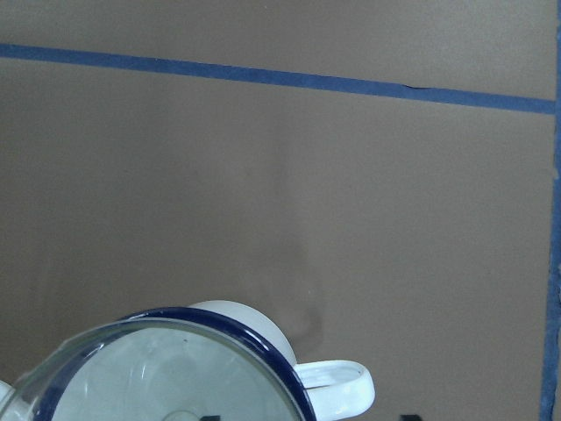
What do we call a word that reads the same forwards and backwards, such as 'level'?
A word that reads the same in both directions is called a palindrome.
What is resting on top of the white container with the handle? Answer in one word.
Lid
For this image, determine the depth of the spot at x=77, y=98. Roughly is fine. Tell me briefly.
274 mm.
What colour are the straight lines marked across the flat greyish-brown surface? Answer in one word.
Blue
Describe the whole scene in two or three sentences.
A white pot with a dark blue rim, a glassy lid and a white side handle sits at the lower left, partly cut off by the edge of the photo. It is on a flat greyish-brown surface with blue lines along the top and right. The rest of the surface is mostly empty, and two small dark blurry shapes show at the bottom edge.
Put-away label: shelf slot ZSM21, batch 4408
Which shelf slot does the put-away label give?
The shelf slot is ZSM21.
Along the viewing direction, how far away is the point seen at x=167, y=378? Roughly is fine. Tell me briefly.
I'd say 187 mm.
